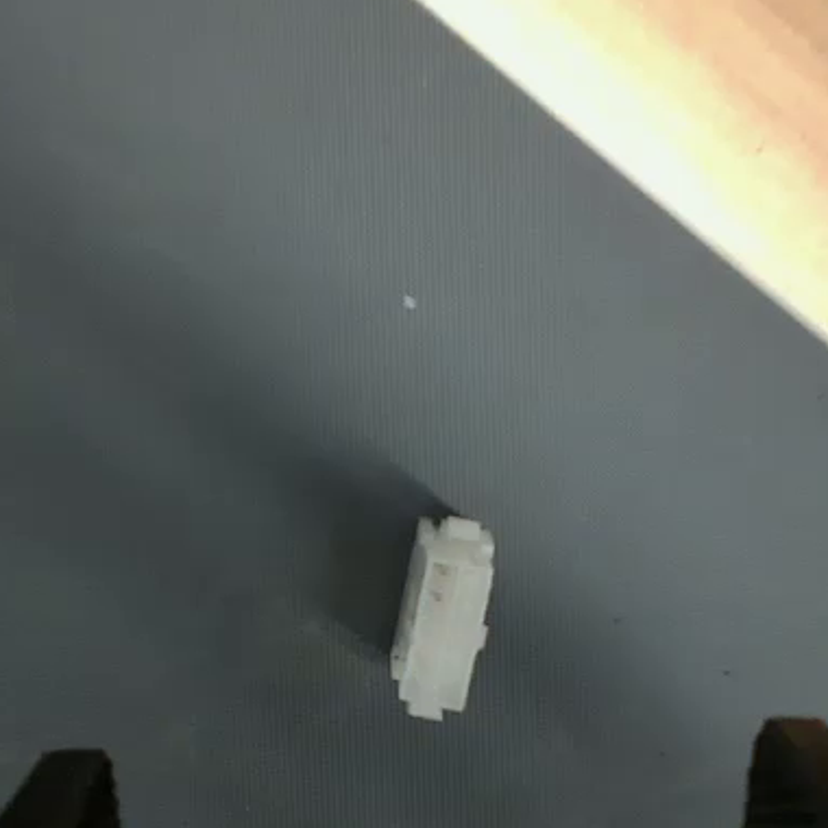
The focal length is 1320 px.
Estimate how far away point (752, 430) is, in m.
0.216
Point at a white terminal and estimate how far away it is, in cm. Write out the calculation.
Pixel: (447, 619)
Edges: (423, 717), (465, 518)
Apparent size = √((465 − 423)² + (717 − 518)²) = 203 px
Real size ≈ 3.2 cm
Distance = focal length × real size / apparent size = 1320 × 3.2 / 203 = 20.8 cm
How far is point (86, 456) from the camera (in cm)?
22.1
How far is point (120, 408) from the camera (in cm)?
22.0
